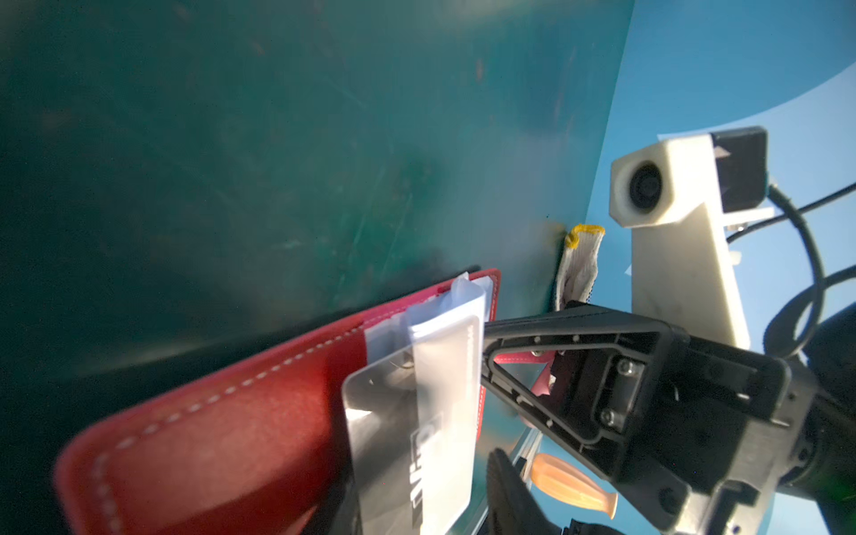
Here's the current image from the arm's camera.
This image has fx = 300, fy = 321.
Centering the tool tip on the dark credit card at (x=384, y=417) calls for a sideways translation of 1.2 cm left.
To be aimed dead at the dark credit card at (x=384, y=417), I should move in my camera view up.
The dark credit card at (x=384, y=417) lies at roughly 9.0 cm from the camera.
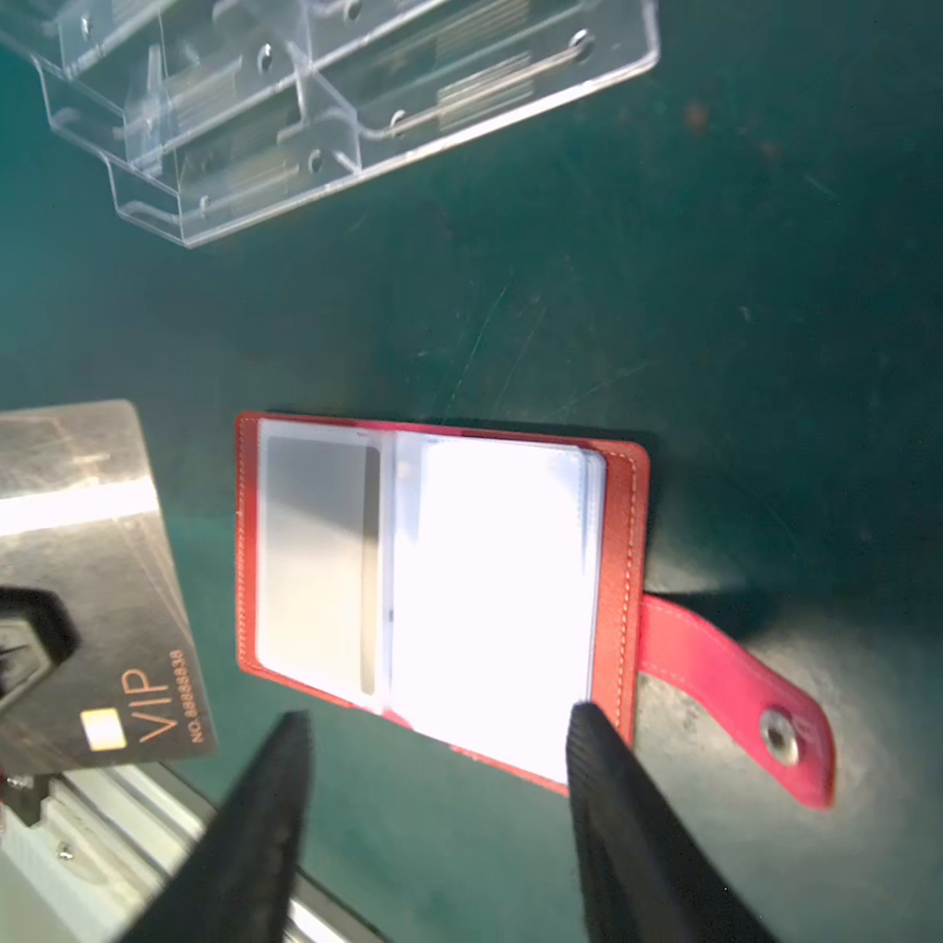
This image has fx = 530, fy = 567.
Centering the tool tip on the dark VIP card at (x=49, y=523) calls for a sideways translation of 8.6 cm left.
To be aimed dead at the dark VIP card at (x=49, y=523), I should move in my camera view up.
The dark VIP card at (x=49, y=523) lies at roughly 12.2 cm from the camera.
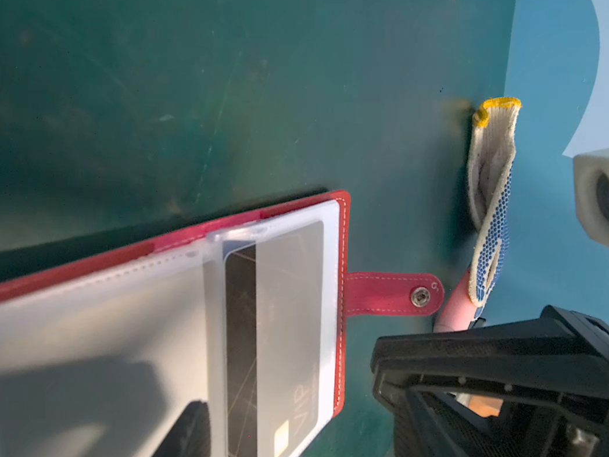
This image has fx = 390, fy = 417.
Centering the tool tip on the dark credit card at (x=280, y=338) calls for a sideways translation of 0.7 cm left.
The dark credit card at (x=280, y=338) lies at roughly 14.1 cm from the camera.
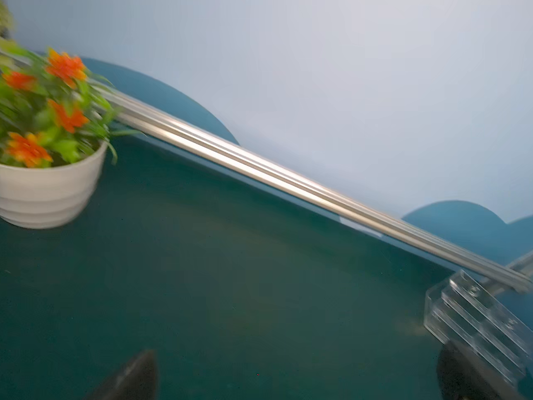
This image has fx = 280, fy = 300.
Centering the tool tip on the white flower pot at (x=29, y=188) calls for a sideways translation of 25.6 cm left.
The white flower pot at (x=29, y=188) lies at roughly 26.9 cm from the camera.
